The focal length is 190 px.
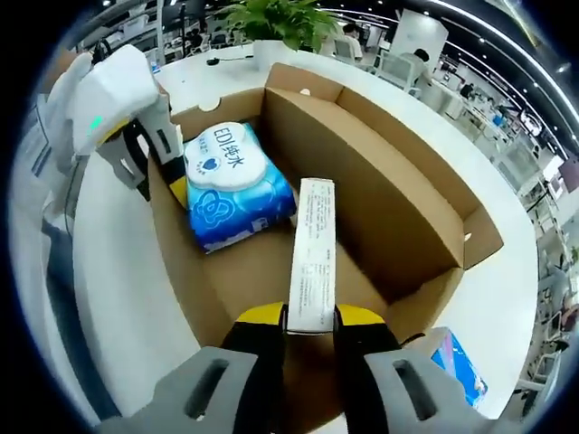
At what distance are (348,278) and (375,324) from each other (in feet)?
0.334

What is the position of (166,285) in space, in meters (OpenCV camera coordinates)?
(-0.137, 0.066, 0.151)

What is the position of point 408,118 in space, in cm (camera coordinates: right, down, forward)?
(30.7, -29.2, 43.0)

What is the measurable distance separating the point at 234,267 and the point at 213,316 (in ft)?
0.220

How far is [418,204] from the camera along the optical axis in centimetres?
12.5

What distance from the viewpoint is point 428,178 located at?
0.222 m

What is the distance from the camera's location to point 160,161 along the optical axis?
0.139 metres

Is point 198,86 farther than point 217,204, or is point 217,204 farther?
point 198,86

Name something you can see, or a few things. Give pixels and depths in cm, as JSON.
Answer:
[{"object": "open brown cardboard shoe box", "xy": [362, 172], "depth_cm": 14.7}, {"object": "slim white printed carton", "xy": [312, 253], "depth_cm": 12.2}]

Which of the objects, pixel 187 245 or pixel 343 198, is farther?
pixel 343 198

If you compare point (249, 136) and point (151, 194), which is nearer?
point (151, 194)

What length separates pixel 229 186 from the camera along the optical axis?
14.8cm

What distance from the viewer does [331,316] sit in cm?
10.1

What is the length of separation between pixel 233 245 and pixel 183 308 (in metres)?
0.110

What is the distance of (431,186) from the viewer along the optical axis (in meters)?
0.207

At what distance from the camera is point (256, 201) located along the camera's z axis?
15.6 cm

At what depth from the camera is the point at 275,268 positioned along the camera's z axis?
17.6cm

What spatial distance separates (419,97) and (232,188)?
298.0cm
